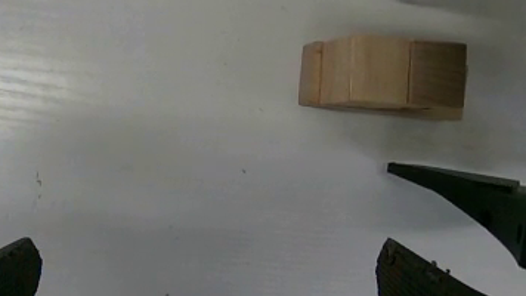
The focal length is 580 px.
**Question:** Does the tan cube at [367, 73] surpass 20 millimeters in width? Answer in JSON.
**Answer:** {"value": true}

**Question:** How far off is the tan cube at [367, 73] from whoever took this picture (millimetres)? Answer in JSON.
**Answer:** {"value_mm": 252}

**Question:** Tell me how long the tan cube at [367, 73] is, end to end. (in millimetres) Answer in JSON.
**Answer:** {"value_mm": 76}

